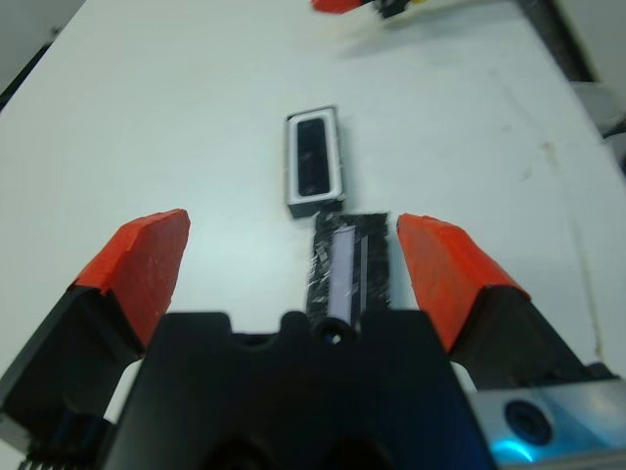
- From where the camera stands, is the lid or the box closer?
- the lid
- will need to grip the box, how wide is it
Roughly is fine. Don't use digits.
- five centimetres
